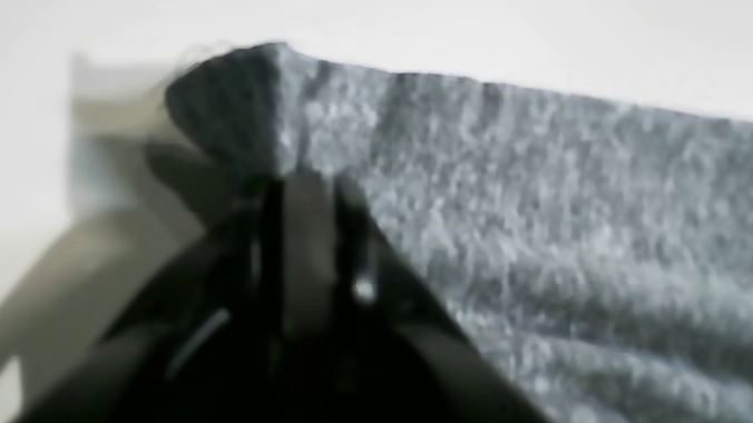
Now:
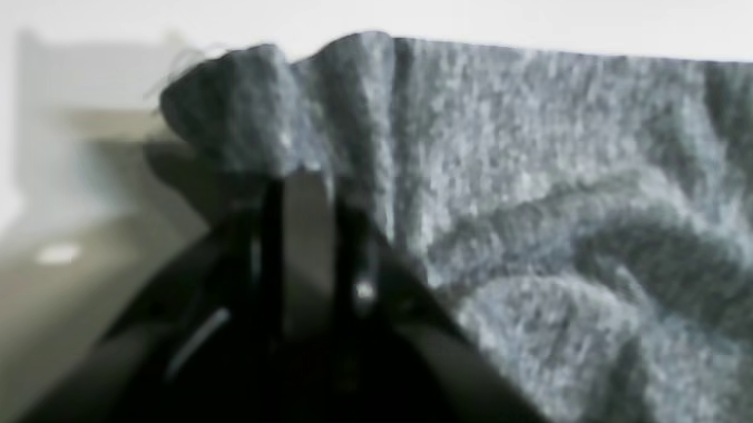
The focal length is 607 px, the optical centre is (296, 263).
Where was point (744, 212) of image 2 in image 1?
out of view
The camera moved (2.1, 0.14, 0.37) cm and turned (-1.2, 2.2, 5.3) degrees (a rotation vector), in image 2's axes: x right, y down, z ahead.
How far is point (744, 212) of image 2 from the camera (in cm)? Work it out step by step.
Match in image 1: out of view, so can't triangulate
Depth ~ 15.8 cm
